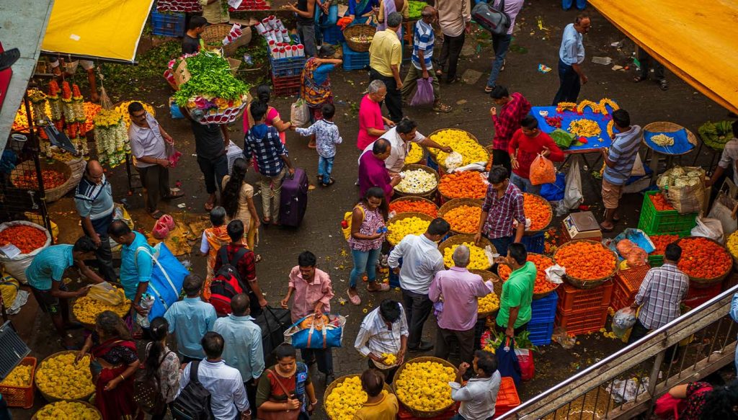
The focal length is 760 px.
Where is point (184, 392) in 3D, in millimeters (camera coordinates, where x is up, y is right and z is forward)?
(-1711, -1728, 7176)

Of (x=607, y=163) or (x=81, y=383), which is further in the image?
(x=607, y=163)

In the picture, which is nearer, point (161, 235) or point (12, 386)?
point (12, 386)

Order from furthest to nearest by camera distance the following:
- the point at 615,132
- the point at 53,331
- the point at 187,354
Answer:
1. the point at 615,132
2. the point at 53,331
3. the point at 187,354

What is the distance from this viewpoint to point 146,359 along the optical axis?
23.7 feet

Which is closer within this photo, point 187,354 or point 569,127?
point 187,354

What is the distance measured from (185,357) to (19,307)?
9.57 feet

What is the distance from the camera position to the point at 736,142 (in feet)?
33.8

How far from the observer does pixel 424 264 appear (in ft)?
27.8

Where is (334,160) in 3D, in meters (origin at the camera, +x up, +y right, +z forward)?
(0.82, -0.57, 12.58)

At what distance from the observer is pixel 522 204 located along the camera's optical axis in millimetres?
9281

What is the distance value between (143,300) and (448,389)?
11.6 feet

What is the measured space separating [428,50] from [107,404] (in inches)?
321

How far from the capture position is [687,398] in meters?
6.83

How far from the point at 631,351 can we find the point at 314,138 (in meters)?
7.03

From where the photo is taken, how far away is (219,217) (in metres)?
8.86

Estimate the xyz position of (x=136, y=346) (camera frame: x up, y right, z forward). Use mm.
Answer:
(-1412, -2409, 7926)

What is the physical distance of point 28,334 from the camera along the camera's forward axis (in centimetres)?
950

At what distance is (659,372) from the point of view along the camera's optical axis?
7770 mm

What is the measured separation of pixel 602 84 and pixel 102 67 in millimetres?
9769

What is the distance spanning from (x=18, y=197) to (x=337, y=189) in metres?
4.56

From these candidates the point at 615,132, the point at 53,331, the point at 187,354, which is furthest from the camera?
the point at 615,132

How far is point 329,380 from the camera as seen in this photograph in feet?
28.6
